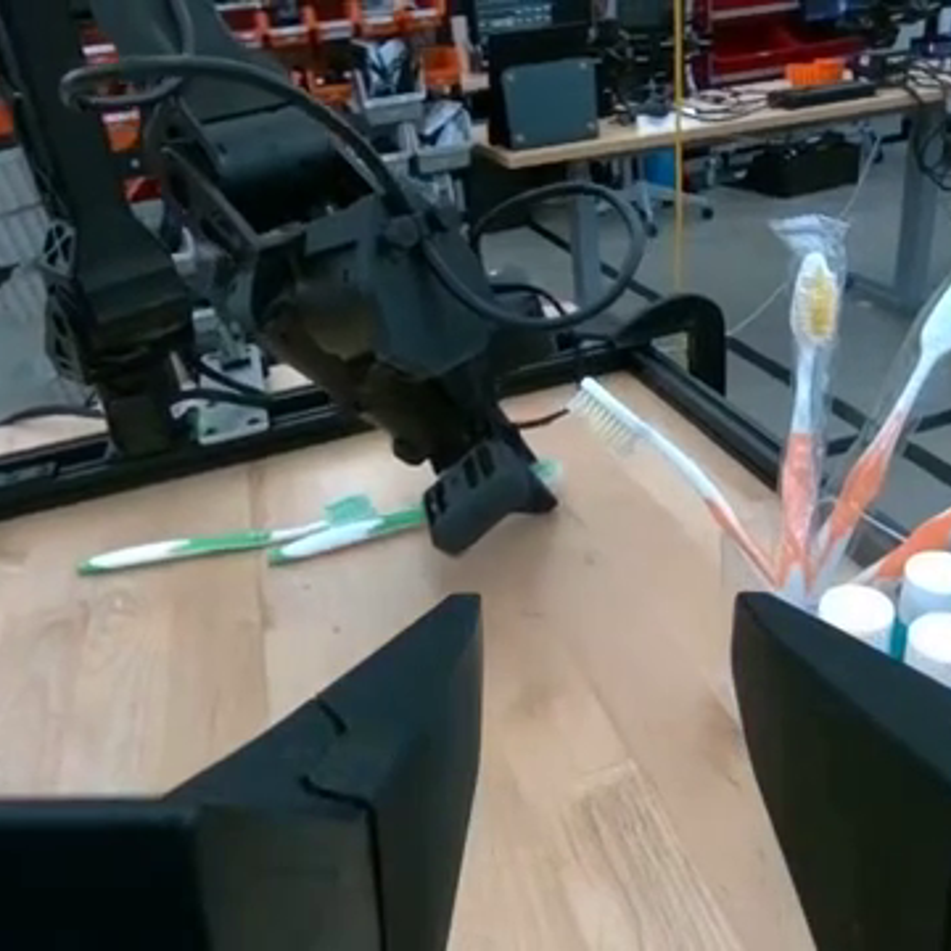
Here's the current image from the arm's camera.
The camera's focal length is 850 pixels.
(1) The distance from the gripper fingertips to the green-bristled toothbrush at (347, 511) is what (m)?
Solution: approx. 0.447 m
